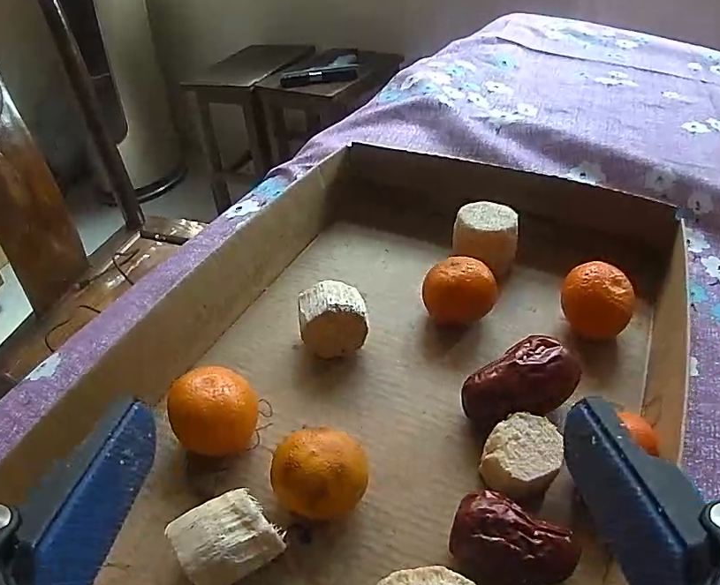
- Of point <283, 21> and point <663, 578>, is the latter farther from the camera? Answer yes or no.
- no
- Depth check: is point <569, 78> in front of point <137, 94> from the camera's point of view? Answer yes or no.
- yes
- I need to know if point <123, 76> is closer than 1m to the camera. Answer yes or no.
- no
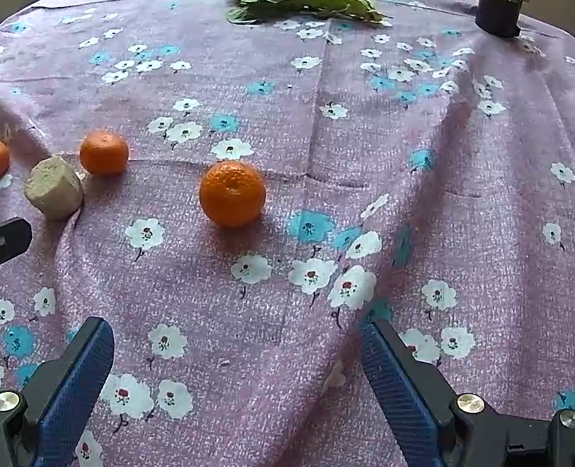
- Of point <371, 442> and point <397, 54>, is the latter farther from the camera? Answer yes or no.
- yes
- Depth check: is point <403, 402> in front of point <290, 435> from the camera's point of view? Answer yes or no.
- yes
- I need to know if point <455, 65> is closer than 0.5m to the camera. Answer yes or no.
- yes
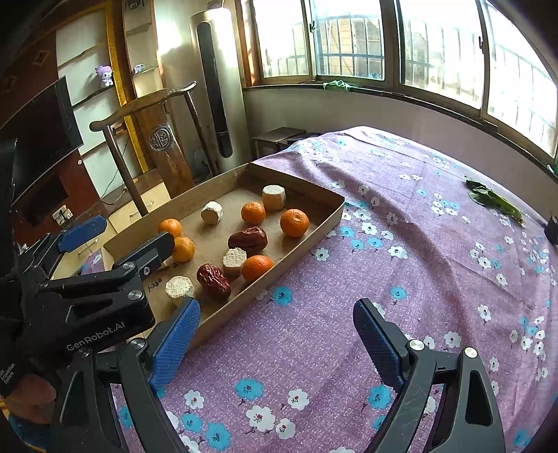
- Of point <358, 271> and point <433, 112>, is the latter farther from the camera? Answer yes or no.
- yes
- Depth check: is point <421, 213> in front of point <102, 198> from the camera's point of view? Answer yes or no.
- yes
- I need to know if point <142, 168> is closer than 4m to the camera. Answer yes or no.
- yes
